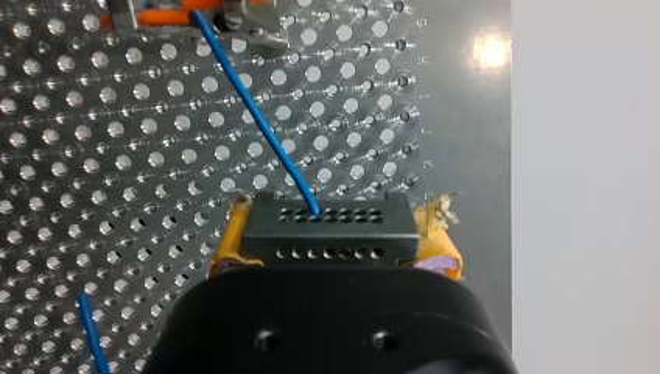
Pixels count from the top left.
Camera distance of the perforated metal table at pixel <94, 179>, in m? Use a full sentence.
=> Looking through the camera, the perforated metal table at pixel <94, 179> is about 0.288 meters away.
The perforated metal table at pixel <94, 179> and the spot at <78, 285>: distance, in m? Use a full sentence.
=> The actual distance between the perforated metal table at pixel <94, 179> and the spot at <78, 285> is close to 0.074 meters.
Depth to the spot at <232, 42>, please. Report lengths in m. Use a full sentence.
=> The depth at the spot at <232, 42> is 0.265 meters.
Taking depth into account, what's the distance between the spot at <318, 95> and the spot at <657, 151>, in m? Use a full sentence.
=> Measured in 3D, the distance from the spot at <318, 95> to the spot at <657, 151> is 0.216 meters.
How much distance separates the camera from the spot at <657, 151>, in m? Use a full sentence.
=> The picture puts the spot at <657, 151> at a depth of 0.293 meters.
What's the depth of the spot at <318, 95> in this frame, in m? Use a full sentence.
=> The picture puts the spot at <318, 95> at a depth of 0.274 meters.
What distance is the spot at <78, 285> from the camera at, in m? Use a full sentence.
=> The spot at <78, 285> appears at a camera distance of 0.308 meters.
